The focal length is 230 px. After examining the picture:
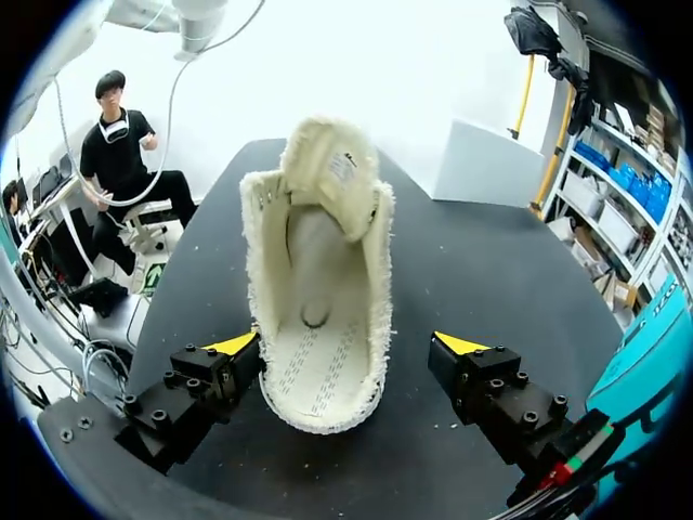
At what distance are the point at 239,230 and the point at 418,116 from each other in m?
0.357

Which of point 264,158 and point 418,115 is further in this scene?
point 264,158

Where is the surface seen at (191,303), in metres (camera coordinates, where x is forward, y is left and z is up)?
(0.166, 0.140, -0.041)

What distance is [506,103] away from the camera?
1.182m

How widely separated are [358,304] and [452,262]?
0.434 feet

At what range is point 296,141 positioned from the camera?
0.137 meters

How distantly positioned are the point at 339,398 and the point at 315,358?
0.031 meters

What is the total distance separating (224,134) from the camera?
1.233 meters

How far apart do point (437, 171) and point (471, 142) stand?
7.8 centimetres

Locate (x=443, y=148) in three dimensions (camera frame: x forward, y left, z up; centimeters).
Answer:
(30.3, -14.7, 16.8)

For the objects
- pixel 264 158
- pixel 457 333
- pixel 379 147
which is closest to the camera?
pixel 457 333

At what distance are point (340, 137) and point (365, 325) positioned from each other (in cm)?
13.3

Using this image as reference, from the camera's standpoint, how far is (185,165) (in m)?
1.294

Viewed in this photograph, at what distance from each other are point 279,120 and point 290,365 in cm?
153.5

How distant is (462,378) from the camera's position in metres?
0.071

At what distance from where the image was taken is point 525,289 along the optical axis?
0.216 meters

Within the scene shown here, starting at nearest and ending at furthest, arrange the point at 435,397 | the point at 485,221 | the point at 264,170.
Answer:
the point at 435,397 < the point at 485,221 < the point at 264,170

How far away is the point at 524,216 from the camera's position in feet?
1.251

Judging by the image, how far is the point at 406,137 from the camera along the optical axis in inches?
16.05

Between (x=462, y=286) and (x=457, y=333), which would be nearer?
(x=457, y=333)

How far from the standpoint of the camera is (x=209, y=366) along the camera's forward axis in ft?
0.205

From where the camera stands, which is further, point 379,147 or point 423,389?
point 379,147

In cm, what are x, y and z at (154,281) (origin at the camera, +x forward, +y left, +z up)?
(103.1, 119.7, -14.6)
